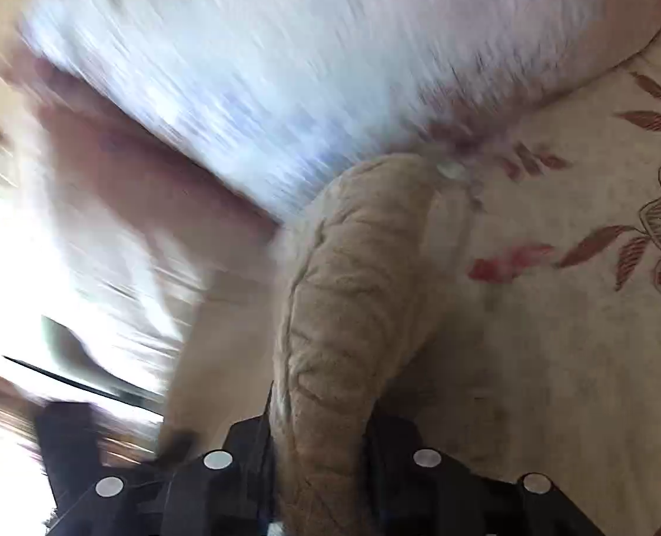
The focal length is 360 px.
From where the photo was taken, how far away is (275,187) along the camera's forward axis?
11.06 inches

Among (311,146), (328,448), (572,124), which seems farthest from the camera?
(311,146)

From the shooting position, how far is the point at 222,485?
2.73 inches

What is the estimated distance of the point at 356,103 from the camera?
0.204 metres

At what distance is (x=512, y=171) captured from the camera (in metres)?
0.182

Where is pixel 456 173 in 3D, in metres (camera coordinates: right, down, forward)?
(0.079, -0.060, 0.214)

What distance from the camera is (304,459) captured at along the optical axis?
8.0cm

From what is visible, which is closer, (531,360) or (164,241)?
(531,360)

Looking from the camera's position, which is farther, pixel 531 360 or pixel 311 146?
pixel 311 146

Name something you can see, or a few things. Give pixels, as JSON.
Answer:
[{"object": "floral bedspread", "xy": [648, 329]}]

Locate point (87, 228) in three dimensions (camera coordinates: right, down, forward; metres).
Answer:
(-0.238, -0.045, 0.301)

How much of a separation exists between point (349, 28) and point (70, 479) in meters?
0.293

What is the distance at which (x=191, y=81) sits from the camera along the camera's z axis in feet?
0.680

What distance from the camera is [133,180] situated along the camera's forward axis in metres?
0.281

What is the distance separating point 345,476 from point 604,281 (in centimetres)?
13.0

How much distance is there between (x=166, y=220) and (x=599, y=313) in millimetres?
323

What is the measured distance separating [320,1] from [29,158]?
0.286 meters

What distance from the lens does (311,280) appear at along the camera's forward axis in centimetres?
10.5
